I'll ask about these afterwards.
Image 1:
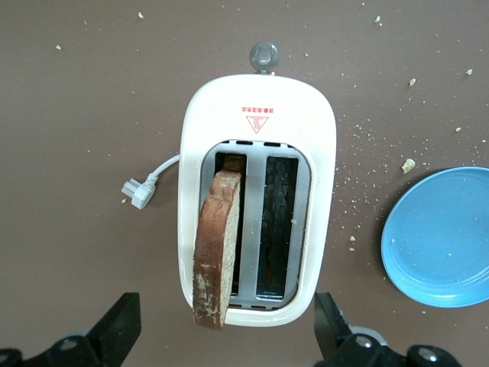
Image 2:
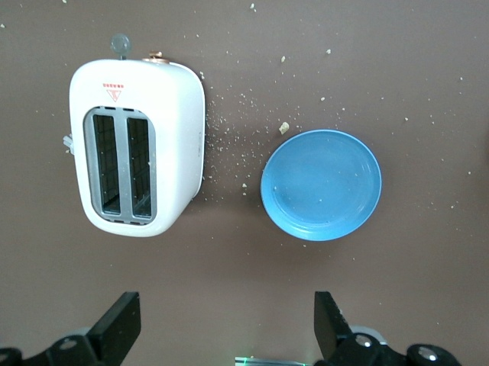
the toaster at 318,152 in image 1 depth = 0.23 m
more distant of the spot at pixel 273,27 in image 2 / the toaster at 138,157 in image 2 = the spot at pixel 273,27 in image 2
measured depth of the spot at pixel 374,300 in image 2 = 0.60 m
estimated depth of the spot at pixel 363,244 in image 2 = 0.55 m
